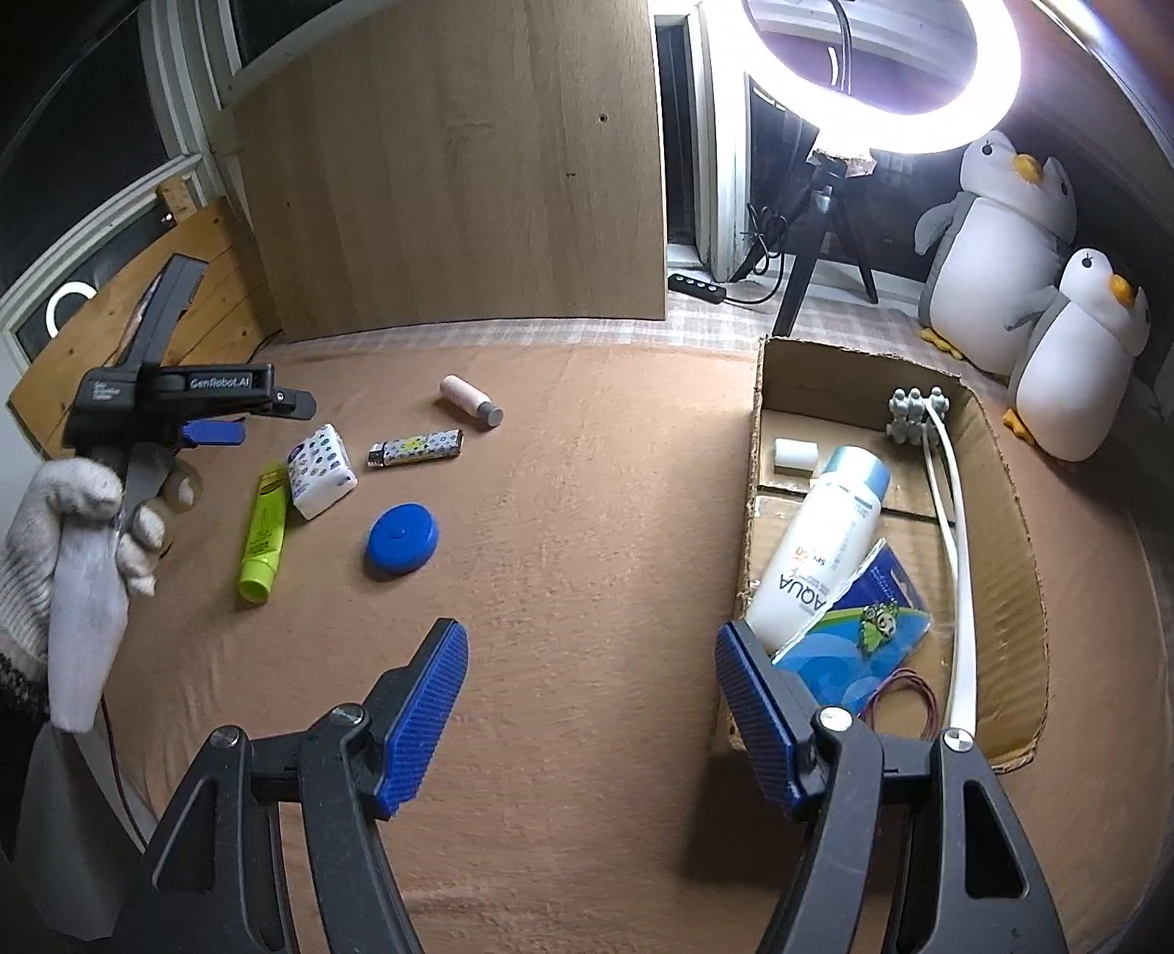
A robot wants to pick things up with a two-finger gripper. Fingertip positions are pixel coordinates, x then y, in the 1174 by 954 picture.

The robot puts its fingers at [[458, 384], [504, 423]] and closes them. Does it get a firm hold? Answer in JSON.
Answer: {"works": true}

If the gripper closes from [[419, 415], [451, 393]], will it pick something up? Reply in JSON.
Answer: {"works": false, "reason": "finger_hits_object"}

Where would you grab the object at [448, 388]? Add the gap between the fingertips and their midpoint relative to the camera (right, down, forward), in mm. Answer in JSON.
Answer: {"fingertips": [[453, 419], [489, 393]], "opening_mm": 39, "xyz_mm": [-98, -87, 366]}

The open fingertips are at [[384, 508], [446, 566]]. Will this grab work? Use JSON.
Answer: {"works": true}

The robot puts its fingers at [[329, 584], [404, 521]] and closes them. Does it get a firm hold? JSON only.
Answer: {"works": false, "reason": "finger_hits_object"}

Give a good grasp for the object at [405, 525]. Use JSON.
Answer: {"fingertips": [[366, 575], [445, 509]]}

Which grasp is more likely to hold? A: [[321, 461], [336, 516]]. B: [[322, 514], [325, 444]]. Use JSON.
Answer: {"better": "B", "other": "finger_hits_object"}

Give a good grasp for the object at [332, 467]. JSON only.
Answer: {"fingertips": [[291, 499], [359, 451]]}

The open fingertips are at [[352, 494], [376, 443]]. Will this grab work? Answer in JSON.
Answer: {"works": false, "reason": "slips"}

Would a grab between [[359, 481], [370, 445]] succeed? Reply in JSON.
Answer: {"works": false, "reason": "slips"}

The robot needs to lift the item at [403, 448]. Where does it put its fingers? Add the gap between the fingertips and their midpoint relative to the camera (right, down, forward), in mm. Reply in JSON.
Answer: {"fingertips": [[409, 478], [429, 428]], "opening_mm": 56, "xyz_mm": [-135, -46, 345]}

